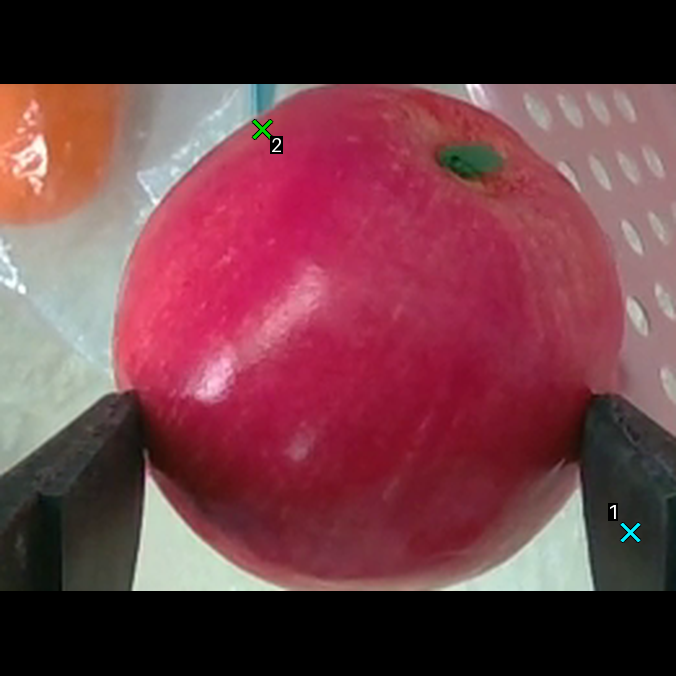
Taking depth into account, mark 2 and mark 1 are 2.8 inches apart.
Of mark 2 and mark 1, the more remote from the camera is mark 2.
